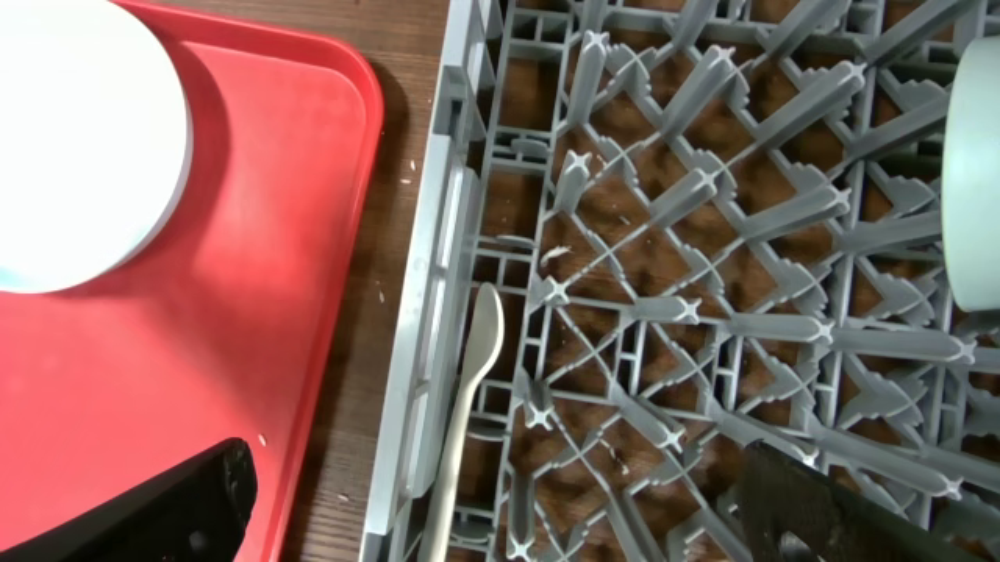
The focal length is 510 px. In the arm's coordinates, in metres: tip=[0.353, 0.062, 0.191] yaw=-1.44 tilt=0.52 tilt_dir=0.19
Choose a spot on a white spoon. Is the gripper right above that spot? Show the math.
White spoon: pixel (485, 342)
Spot straight below the gripper: (508, 371)
Gap right in the picture ≈ -0.013 m
Gap up in the picture ≈ 0.017 m
Picture right, in the arm's axes = (cos(yaw), sin(yaw)) = (cos(-1.44), sin(-1.44)) = (0.130, -0.991)
Picture up, in the arm's axes = (-sin(yaw), cos(yaw)) = (0.991, 0.130)
Move = gap right · picture right + gap up · picture up = -0.013 · (0.130, -0.991) + 0.017 · (0.991, 0.130) = (0.015, 0.015) m
Target = tip + move = (0.353, 0.062) + (0.015, 0.015) = (0.368, 0.077) m
Length of the move = √(0.015² + 0.015²) = 0.021 m
Lined up (within 0.02 m)? 0.021 ≥ 0.02, so no
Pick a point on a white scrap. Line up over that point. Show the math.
White scrap: pixel (560, 250)
Spot straight below the gripper: (508, 371)
Gap right in the picture ≈ 0.029 m
Gap up in the picture ≈ 0.069 m
Picture right, in the arm's axes = (cos(yaw), sin(yaw)) = (cos(-1.44), sin(-1.44)) = (0.130, -0.991)
Picture up, in the arm's axes = (-sin(yaw), cos(yaw)) = (0.991, 0.130)
Move = gap right · picture right + gap up · picture up = 0.029 · (0.130, -0.991) + 0.069 · (0.991, 0.130) = (0.072, -0.020) m
Target = tip + move = (0.353, 0.062) + (0.072, -0.020) = (0.425, 0.042) m
Length of the move = √(0.072² + (-0.020)²) = 0.075 m
Lined up before moving (within 0.02 m)? 0.075 ≥ 0.02, so no
